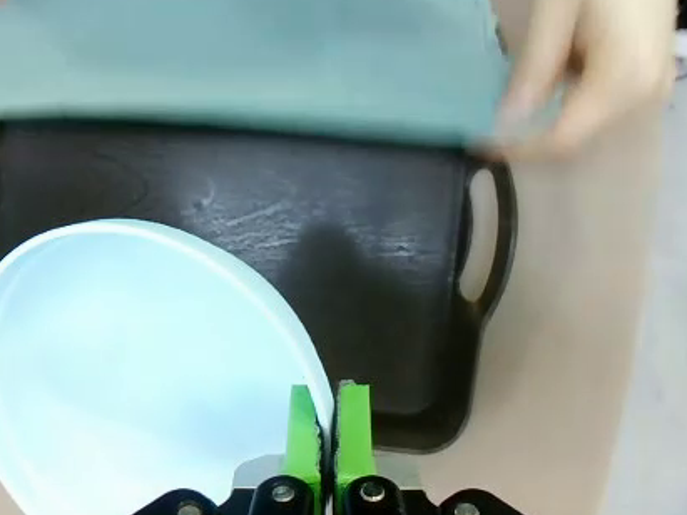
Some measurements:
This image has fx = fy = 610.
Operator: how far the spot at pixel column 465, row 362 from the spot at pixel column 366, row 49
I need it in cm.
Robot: Around 20.6 centimetres
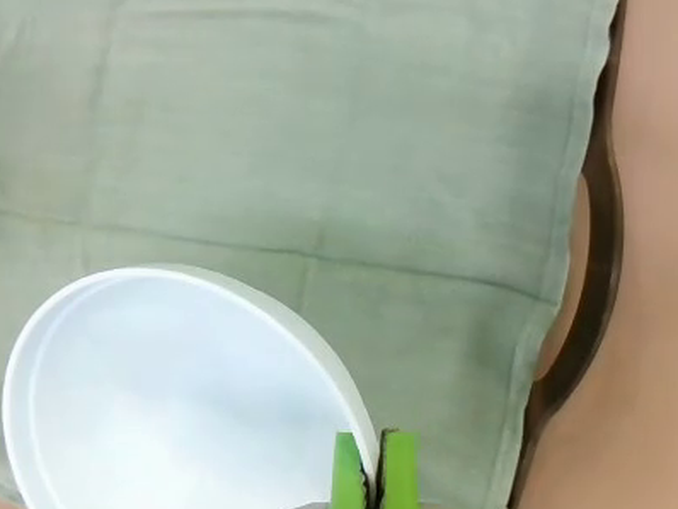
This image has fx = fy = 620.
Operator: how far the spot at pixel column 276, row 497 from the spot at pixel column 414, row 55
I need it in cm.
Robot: Around 16.7 centimetres
